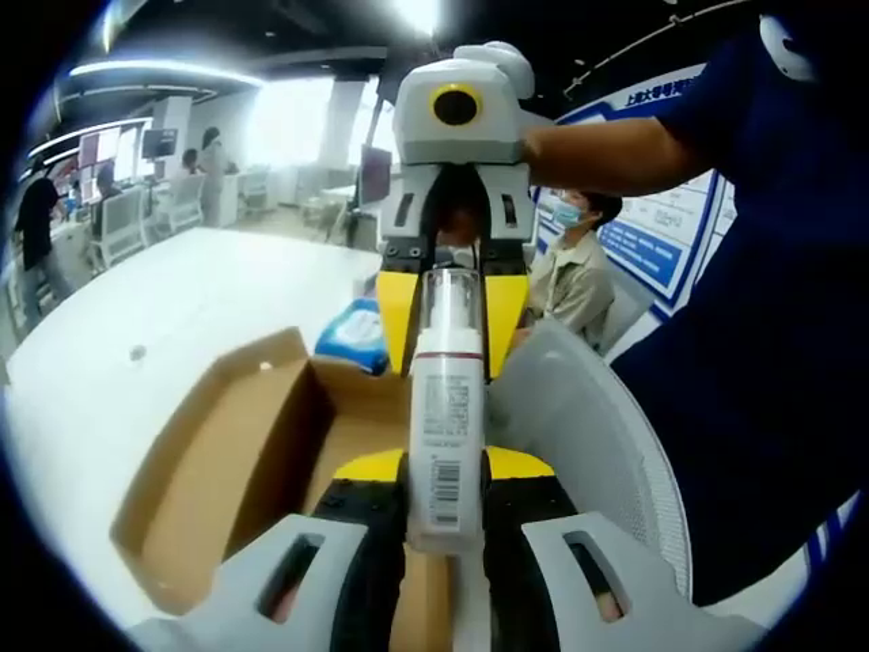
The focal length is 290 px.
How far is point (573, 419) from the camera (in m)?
0.300
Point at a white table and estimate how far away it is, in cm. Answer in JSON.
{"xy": [204, 292], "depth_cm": 48.3}
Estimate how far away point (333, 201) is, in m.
2.311
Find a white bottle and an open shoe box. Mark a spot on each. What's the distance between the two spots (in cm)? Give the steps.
White bottle: at (447, 408), depth ≈ 10.5 cm
Open shoe box: at (224, 462), depth ≈ 17.6 cm
Offset across the image ≈ 21.8 cm
Depth offset = 17.6 - 10.5 = 7.1 cm
Distance = sqrt(offset across the image^2 + depth offset^2) = sqrt(21.8^2 + 7.1^2) = 22.9 cm
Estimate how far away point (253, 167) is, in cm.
344.9
